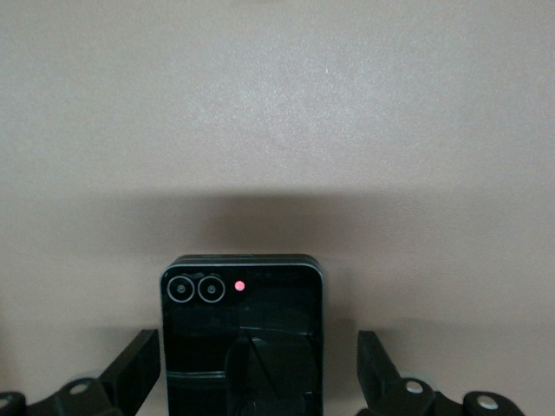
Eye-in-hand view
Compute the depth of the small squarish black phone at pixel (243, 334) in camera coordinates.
137 millimetres
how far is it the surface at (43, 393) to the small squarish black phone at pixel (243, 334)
114 millimetres
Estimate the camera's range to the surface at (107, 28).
141 millimetres
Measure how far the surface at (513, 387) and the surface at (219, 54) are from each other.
207 millimetres
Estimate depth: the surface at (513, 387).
161 millimetres
